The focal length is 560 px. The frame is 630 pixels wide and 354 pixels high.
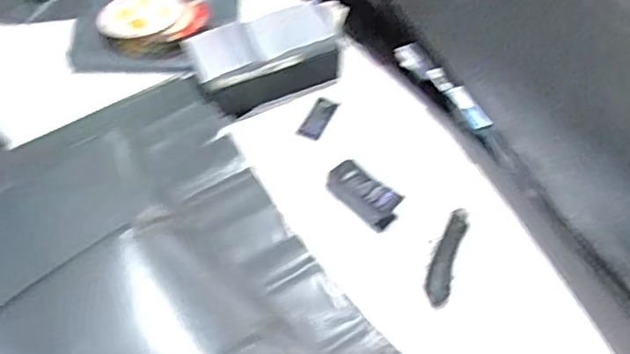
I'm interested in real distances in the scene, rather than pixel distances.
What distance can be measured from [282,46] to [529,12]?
0.432 metres

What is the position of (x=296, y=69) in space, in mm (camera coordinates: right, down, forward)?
(-28, -159, 822)

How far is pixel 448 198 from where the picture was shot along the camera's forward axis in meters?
0.745

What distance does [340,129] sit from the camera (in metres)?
0.817

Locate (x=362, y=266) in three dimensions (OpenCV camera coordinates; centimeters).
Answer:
(5.9, 11.0, 68.4)

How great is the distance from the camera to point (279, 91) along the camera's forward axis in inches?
32.44

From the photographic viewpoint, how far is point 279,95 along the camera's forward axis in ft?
2.708

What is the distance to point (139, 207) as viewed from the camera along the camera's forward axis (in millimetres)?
608

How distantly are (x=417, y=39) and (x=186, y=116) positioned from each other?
365mm

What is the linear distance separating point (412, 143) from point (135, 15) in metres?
0.485

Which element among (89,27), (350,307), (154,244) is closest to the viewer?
(154,244)

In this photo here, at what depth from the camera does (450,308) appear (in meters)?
0.662

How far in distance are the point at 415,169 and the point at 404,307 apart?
206mm

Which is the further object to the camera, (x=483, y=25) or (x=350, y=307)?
(x=483, y=25)

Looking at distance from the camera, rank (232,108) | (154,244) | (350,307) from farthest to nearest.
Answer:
(232,108), (350,307), (154,244)

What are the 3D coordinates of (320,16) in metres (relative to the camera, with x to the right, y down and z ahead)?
(0.009, -0.241, 0.836)

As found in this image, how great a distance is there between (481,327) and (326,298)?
0.191m

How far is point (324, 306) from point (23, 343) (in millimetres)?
292

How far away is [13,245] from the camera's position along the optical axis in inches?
23.33

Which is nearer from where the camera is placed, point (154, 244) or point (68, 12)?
point (154, 244)

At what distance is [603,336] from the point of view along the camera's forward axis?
646mm

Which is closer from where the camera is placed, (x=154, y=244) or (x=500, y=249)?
(x=154, y=244)

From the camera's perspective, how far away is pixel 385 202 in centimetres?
70.4
